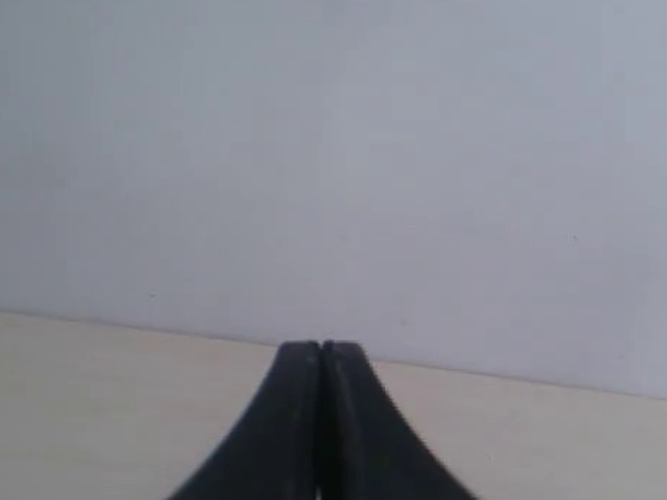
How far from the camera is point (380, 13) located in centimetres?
62.2

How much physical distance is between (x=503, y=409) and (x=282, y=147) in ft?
1.089

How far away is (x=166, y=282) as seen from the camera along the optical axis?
2.294 feet

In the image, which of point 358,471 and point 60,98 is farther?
point 60,98

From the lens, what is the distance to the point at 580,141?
68.6 cm

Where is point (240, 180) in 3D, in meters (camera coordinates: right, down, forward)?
(-0.088, -0.065, 0.668)

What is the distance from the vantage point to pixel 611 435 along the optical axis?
0.714 meters

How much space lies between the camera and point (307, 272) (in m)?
0.710

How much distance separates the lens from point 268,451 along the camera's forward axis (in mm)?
83

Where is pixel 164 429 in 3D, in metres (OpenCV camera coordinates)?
(-0.130, 0.138, 0.561)

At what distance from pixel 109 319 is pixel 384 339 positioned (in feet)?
0.907

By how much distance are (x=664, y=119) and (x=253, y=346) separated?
45.6 centimetres

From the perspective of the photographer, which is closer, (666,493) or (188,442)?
(188,442)

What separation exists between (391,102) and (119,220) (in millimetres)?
278

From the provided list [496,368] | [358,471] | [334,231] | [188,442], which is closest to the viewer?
[358,471]

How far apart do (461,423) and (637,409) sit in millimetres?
238

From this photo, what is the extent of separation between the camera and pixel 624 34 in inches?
25.61

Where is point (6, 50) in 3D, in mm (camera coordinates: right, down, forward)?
(-281, -172, 604)

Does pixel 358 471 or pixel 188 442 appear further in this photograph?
pixel 188 442

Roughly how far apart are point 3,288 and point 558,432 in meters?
0.542

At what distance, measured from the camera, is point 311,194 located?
67.9cm

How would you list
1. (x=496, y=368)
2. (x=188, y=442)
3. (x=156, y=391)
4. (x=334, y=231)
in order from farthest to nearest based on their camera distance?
(x=496, y=368), (x=334, y=231), (x=156, y=391), (x=188, y=442)

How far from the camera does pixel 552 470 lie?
0.628 meters
